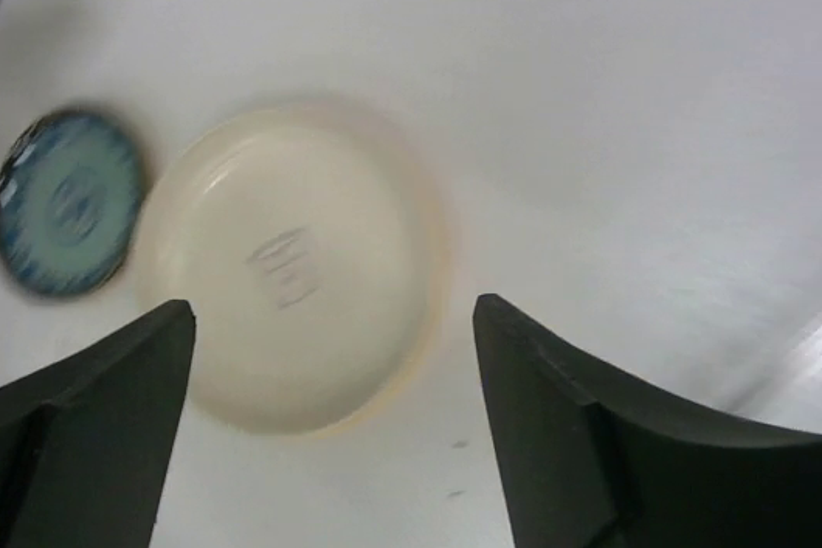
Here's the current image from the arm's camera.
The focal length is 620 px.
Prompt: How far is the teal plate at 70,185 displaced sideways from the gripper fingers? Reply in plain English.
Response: Best guess: 20.9cm left.

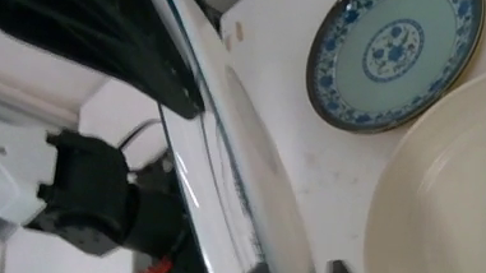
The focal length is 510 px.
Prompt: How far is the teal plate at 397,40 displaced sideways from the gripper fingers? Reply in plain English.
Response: Best guess: 6.6cm right.

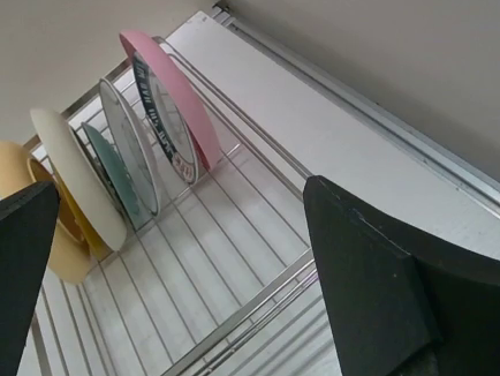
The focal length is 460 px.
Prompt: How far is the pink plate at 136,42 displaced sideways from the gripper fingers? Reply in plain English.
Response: Best guess: 5.5cm left.

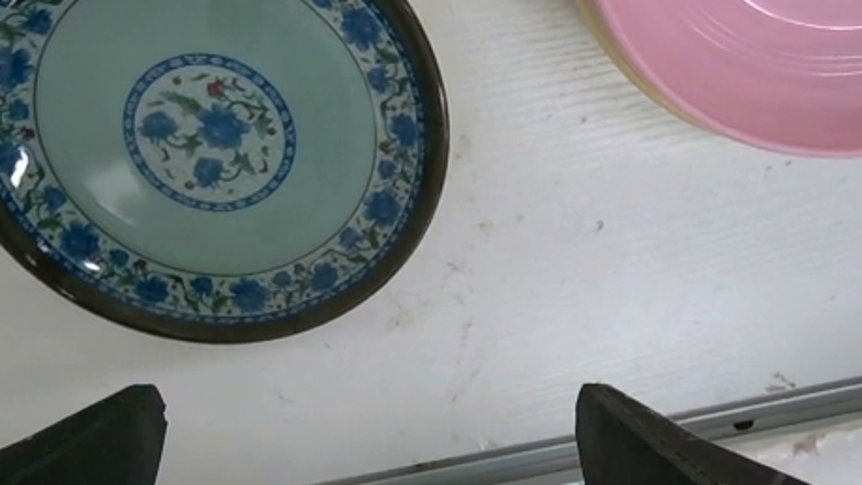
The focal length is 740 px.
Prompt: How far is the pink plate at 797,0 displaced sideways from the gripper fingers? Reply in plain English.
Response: Best guess: 12.7cm right.

